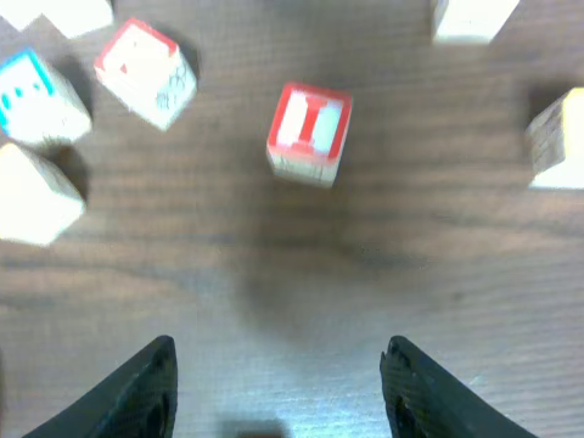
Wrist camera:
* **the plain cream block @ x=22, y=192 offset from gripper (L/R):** left: 11.1 cm
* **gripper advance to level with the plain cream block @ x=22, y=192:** 8.8 cm
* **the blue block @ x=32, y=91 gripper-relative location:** left: 11.2 cm; up: 4.6 cm; forward: 11.7 cm
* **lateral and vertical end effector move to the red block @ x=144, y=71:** left: 5.9 cm; up: 5.4 cm
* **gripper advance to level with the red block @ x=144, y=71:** 11.8 cm
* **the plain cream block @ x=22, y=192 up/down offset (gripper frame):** up: 0.7 cm
